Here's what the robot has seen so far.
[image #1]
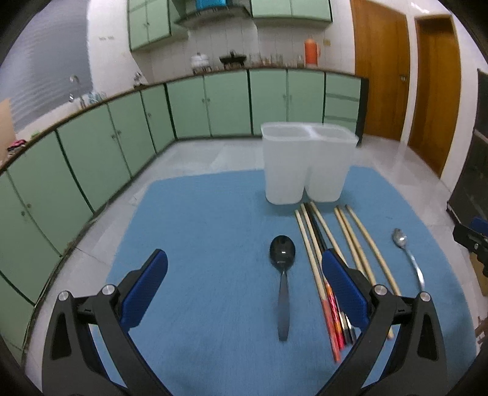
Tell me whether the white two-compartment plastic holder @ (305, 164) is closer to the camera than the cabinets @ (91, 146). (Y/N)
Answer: Y
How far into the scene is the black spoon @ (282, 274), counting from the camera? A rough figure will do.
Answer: It's about 0.21m away.
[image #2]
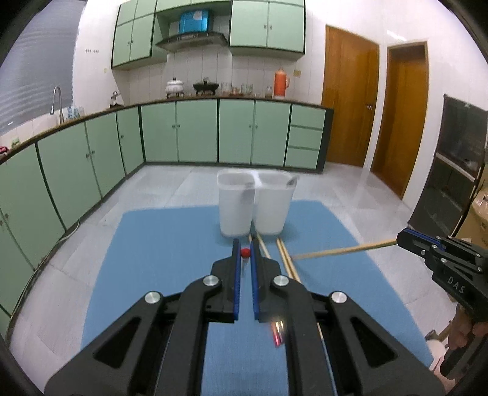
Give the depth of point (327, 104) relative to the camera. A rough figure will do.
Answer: It's roughly 2.08m from the lens.
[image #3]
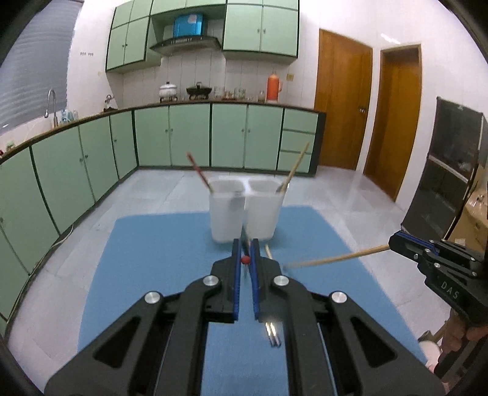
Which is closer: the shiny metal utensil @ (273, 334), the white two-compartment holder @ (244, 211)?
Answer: The shiny metal utensil, I think.
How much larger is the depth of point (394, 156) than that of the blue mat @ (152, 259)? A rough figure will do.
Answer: Close to 1.52m.
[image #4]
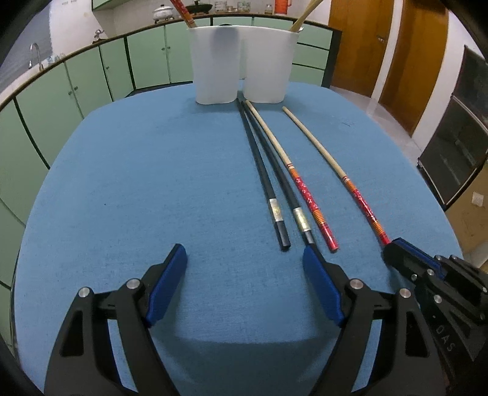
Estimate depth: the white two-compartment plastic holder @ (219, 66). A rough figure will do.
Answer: I'd estimate 0.20m.
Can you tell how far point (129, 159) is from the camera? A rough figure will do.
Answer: I'd estimate 0.18m.
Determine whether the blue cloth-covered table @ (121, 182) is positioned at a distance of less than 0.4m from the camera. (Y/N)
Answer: Y
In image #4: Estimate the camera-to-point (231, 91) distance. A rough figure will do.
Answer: Approximately 0.24m.
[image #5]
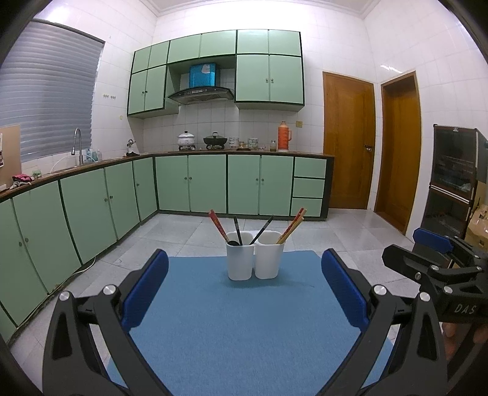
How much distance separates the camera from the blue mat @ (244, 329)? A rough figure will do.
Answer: 0.33m or so.
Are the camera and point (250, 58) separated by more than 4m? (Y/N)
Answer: N
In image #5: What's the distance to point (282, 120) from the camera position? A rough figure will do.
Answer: Estimated at 2.33m.
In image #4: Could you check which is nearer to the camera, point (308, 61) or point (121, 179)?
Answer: Point (121, 179), it seems.
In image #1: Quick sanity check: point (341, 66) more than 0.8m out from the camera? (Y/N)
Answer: Y
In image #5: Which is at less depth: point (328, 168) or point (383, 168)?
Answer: Point (328, 168), by the look of it.
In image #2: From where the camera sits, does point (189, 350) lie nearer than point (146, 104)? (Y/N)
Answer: Y
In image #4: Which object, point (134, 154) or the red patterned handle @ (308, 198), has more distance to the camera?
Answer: It's point (134, 154).
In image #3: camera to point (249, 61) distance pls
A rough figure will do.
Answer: 1.87m from the camera.
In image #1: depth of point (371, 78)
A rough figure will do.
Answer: Around 1.56m.
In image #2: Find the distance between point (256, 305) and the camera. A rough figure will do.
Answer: Close to 0.07m.
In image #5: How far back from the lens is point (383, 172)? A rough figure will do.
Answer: It's 2.23m away.
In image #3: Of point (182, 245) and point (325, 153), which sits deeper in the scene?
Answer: It's point (325, 153).
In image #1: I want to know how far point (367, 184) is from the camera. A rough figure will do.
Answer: About 0.36m.
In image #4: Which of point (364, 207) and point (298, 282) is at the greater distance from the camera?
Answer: The farther one is point (364, 207).
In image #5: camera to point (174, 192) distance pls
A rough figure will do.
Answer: Roughly 2.18m.
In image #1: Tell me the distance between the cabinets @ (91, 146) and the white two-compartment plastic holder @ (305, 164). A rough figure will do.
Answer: Roughly 1.37m.
